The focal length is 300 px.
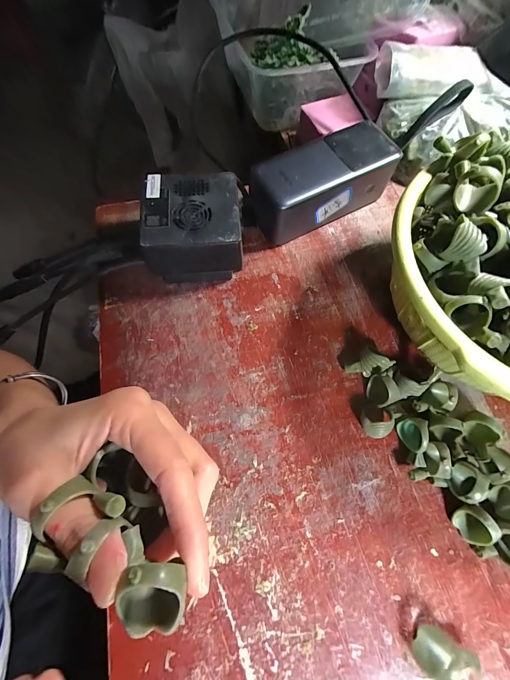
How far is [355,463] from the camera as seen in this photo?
21.6 centimetres

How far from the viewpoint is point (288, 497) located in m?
0.207

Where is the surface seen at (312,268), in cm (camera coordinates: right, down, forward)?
(5.2, -6.5, 27.6)

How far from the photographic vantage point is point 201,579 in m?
0.107

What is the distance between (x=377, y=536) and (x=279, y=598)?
73mm

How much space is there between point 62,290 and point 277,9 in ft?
1.690

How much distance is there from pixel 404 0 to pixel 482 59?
112mm

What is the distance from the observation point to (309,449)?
0.219m

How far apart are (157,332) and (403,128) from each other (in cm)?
30.8

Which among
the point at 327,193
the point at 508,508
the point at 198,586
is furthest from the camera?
the point at 327,193

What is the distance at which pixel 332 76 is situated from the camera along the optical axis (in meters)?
0.334

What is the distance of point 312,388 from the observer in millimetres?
236

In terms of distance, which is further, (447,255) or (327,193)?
(327,193)

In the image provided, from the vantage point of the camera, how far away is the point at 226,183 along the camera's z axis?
0.245m

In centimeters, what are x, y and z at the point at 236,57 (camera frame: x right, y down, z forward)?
(-2.2, -32.6, 35.0)

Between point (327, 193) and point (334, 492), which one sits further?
point (327, 193)

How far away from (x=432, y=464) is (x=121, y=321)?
0.848ft

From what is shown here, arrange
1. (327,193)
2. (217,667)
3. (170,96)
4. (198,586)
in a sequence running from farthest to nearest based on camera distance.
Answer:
(170,96) > (327,193) > (217,667) > (198,586)

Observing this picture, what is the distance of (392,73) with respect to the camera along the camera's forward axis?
285mm

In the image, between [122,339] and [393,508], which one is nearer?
[393,508]

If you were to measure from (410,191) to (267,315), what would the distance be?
0.135 metres

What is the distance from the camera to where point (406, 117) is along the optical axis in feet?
0.984

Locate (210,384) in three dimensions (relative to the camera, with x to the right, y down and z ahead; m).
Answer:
(-0.035, 0.035, 0.235)
